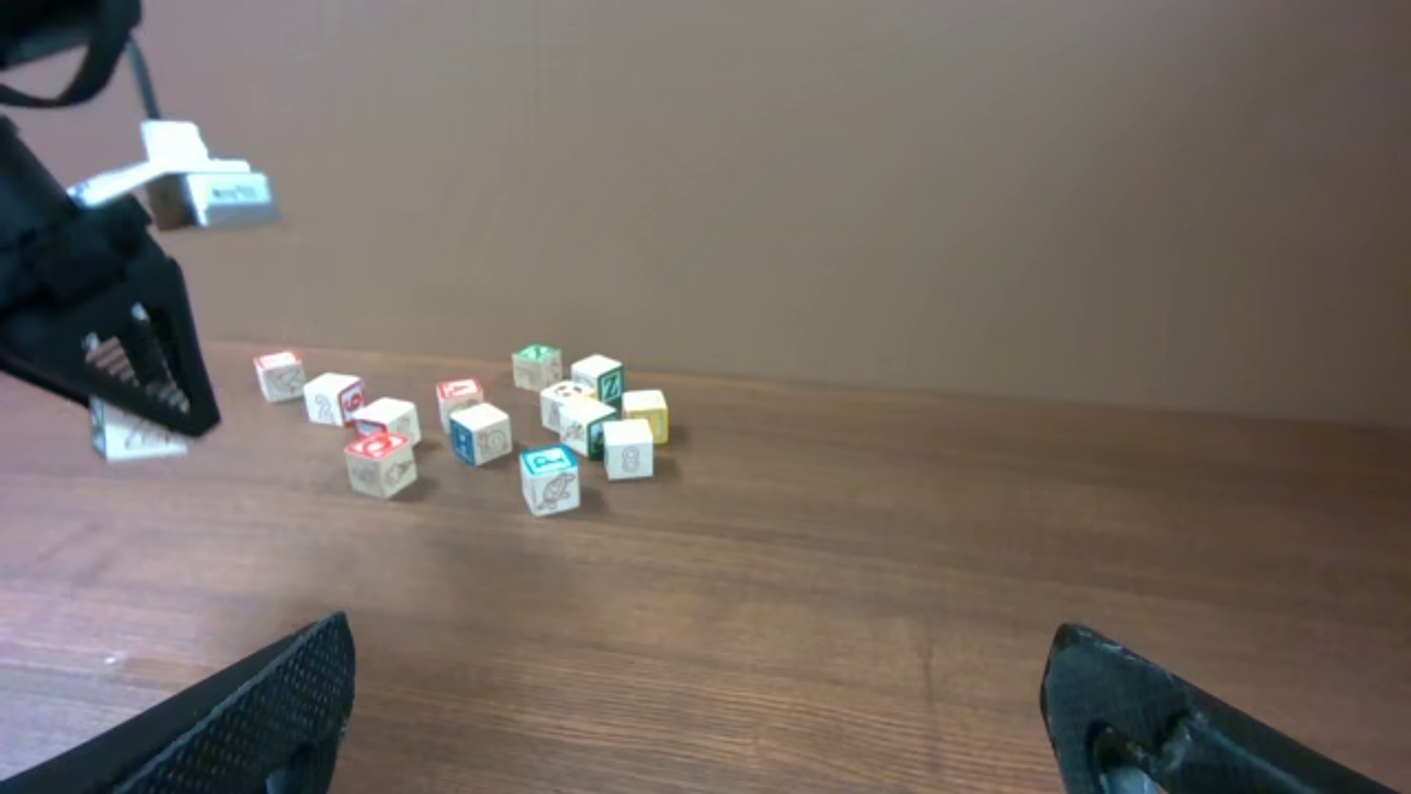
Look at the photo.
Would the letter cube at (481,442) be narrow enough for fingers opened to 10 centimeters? Yes
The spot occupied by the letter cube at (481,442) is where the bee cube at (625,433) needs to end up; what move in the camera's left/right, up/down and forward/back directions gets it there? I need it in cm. left: 9.8; down: 0.7; forward: 1.3
